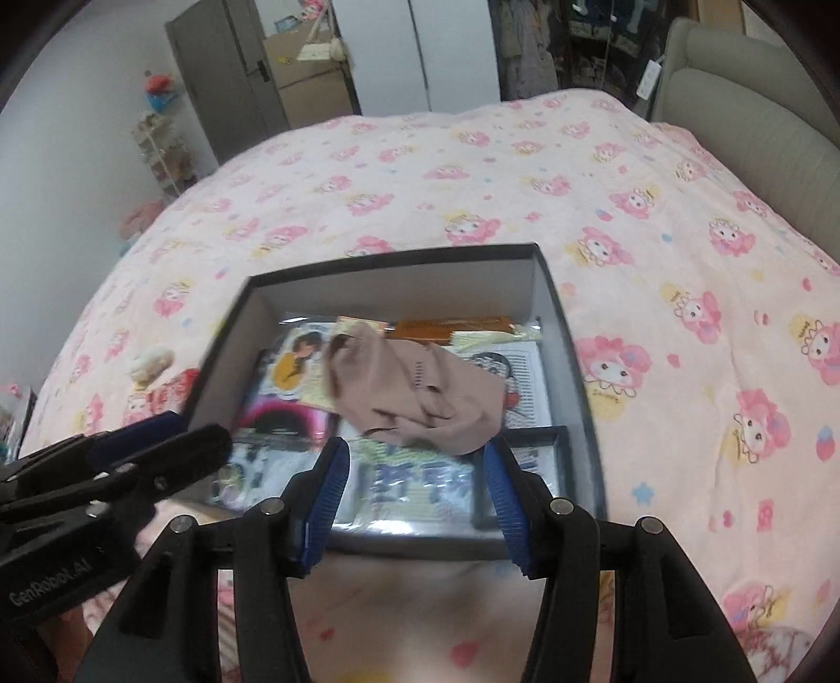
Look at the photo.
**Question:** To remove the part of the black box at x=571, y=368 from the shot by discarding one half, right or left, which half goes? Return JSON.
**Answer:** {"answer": "right"}

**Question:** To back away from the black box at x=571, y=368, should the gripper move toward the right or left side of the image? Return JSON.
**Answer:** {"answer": "left"}

